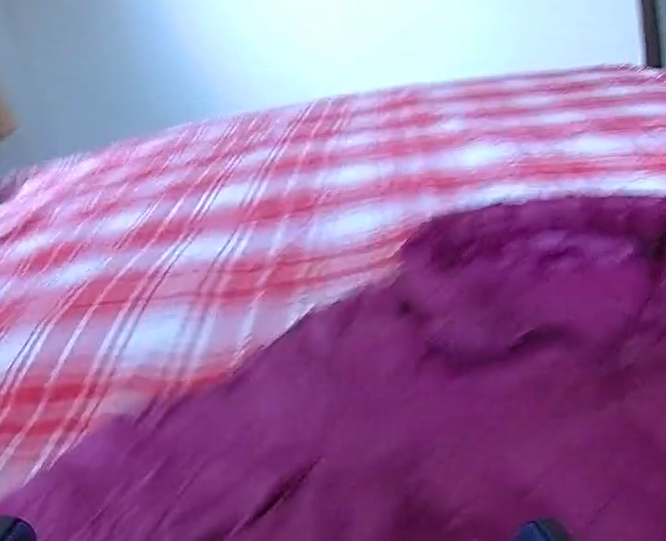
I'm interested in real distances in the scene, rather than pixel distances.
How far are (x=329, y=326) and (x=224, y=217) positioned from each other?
355mm

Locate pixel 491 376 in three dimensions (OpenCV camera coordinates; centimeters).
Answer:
(9.0, 5.7, 31.0)

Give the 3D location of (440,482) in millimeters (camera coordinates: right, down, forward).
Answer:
(51, 96, 248)

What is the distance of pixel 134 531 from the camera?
0.252 metres

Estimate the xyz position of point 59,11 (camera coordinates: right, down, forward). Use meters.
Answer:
(-1.054, -1.095, 1.975)

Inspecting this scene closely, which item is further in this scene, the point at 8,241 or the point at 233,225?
the point at 8,241

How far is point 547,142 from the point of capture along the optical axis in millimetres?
737

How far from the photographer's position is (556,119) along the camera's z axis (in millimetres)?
843

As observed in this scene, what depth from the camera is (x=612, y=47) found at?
209.7 centimetres

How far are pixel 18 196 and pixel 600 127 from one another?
117.7 cm

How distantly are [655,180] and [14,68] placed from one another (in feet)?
7.695

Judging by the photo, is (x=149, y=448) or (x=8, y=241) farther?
(x=8, y=241)

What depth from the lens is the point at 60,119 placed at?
215.4 cm

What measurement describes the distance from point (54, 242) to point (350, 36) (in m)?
1.646

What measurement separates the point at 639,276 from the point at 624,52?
87.83 inches

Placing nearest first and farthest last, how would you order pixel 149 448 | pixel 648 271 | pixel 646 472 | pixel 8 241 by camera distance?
1. pixel 646 472
2. pixel 149 448
3. pixel 648 271
4. pixel 8 241

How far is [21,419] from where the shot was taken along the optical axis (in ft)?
1.262

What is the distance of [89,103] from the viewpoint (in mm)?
2137

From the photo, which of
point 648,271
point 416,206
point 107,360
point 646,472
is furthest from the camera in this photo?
point 416,206

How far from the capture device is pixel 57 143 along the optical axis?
7.195 ft

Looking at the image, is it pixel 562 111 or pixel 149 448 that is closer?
pixel 149 448

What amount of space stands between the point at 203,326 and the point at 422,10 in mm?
1961

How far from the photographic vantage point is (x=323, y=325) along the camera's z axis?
0.379 meters
